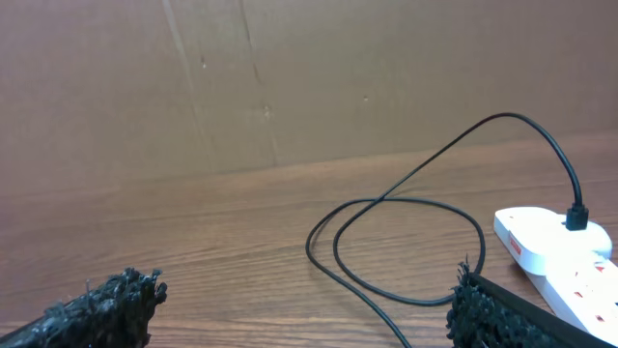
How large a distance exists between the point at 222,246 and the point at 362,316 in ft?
0.73

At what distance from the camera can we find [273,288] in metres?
0.35

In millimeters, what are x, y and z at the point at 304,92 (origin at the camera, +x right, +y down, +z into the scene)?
(-3, -148, 580)

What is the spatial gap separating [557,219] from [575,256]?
3.7 centimetres

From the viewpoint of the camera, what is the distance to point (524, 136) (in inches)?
22.20

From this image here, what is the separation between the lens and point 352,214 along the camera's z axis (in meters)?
0.45

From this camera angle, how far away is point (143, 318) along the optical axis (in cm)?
8.9

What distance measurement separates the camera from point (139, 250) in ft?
1.51

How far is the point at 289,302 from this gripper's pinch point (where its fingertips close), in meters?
0.25

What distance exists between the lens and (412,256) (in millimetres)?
353

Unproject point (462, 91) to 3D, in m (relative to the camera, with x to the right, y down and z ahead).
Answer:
(0.273, -0.142, 0.547)

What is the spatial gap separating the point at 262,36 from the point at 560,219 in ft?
1.63

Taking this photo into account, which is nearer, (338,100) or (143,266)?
(143,266)

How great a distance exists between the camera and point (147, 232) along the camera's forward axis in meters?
0.51

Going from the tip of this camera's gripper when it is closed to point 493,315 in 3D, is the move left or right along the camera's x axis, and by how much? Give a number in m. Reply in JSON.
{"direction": "right", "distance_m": 0.046}

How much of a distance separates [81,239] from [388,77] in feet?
1.96

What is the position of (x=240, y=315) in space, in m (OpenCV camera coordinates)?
(-0.068, 0.147, 0.322)

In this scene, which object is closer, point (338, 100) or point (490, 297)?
point (490, 297)

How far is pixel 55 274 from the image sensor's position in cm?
44.7

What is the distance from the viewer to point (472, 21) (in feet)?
1.64

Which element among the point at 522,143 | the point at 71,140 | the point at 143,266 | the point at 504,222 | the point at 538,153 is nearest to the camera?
the point at 504,222

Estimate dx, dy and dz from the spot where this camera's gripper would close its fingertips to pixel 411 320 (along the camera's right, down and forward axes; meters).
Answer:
(0.096, 0.099, 0.188)

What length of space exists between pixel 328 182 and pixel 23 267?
1.626ft

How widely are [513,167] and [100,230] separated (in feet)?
2.25

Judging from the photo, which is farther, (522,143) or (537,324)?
(522,143)

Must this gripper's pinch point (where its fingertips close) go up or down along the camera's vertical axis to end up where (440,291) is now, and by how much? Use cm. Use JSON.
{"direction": "down", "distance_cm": 8.1}

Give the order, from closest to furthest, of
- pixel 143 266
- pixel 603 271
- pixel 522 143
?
pixel 603 271, pixel 143 266, pixel 522 143
